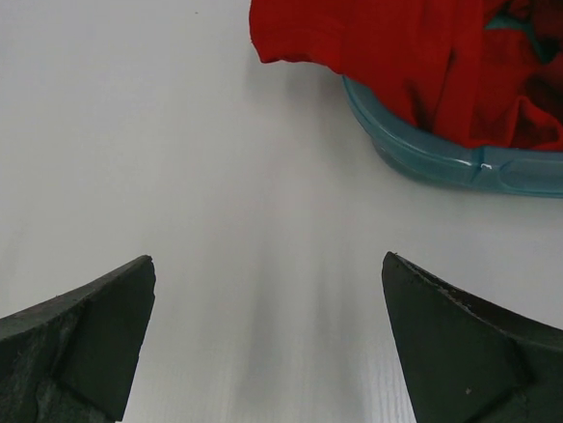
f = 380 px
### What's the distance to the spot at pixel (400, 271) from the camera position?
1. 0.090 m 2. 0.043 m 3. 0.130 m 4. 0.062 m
3.

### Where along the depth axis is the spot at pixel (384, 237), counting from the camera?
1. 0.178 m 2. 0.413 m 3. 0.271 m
3.

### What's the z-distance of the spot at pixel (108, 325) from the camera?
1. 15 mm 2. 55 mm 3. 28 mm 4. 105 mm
4.

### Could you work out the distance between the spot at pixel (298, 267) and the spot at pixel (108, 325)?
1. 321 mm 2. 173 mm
2.

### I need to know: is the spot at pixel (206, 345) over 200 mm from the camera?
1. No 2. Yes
2.

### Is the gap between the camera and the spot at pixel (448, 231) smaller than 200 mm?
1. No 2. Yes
1.

